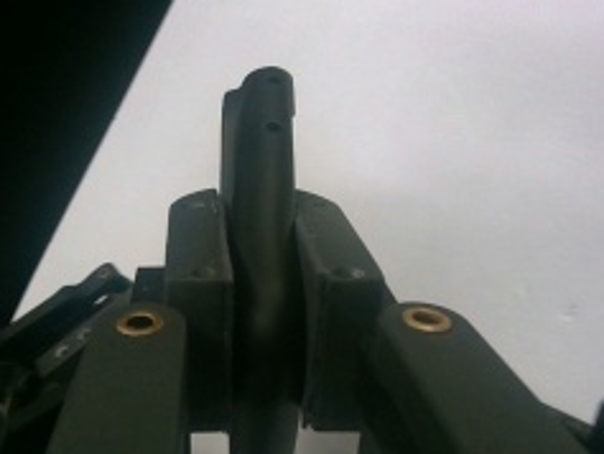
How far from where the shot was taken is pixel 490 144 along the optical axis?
0.259m

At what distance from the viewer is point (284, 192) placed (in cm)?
10.4

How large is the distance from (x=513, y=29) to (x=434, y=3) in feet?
0.166

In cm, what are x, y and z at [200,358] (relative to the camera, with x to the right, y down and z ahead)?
(-1.5, 2.0, 8.2)

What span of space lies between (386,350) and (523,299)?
0.168m

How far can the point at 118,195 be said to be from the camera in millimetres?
443

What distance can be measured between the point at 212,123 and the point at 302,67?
7.7 cm

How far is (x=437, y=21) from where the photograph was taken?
301 millimetres

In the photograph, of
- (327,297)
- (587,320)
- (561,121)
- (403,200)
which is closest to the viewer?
(327,297)

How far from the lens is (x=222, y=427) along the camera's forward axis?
8.6cm

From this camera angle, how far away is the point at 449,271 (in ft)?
0.813

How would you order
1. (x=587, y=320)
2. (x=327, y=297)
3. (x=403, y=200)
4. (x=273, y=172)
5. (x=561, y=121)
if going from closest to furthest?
(x=327, y=297), (x=273, y=172), (x=587, y=320), (x=561, y=121), (x=403, y=200)

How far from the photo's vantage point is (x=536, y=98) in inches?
9.96

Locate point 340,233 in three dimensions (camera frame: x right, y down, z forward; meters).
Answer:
(0.006, 0.001, 0.096)

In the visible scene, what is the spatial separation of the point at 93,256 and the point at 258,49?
8.18 inches

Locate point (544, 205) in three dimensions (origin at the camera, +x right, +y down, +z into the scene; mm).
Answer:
(93, -8, 235)

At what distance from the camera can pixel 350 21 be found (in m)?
0.341

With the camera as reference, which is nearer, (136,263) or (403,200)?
(403,200)

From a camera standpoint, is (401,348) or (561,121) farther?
(561,121)

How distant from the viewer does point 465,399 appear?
6.2 cm

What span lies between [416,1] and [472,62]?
60 millimetres

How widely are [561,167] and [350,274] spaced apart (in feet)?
0.596

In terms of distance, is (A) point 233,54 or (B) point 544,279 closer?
(B) point 544,279
